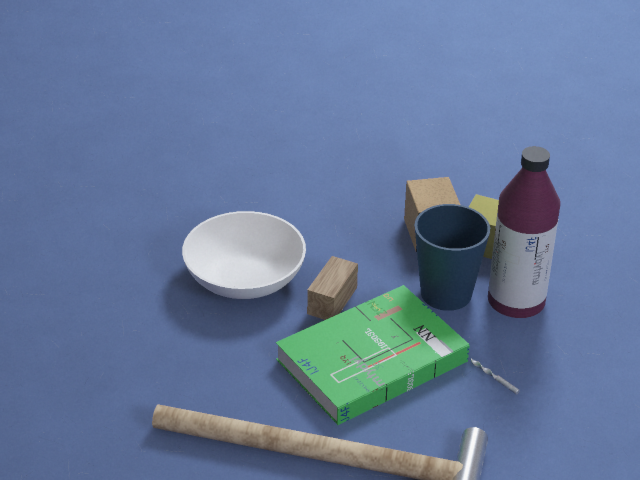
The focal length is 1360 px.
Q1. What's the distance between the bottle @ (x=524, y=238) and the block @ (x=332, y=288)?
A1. Close to 0.7 ft.

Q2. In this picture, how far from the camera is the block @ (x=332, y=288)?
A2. 5.1 ft from the camera.

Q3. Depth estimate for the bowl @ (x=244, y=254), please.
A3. Maybe 5.4 ft.

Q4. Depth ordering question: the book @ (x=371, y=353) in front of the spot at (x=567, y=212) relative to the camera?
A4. yes

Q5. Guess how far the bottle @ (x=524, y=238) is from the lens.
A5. About 4.9 ft from the camera.

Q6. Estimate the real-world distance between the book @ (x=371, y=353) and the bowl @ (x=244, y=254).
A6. Best guess: 0.8 ft.

